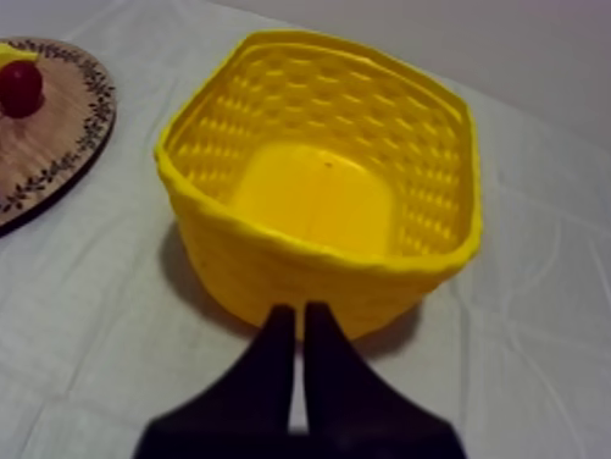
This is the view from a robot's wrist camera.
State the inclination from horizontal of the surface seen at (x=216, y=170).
72°.
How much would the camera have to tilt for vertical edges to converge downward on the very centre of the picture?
43°.
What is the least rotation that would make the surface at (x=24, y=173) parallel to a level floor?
8°.
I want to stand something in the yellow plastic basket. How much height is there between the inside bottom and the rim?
4 inches.
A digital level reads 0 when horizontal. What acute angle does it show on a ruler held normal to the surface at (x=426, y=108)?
4°.
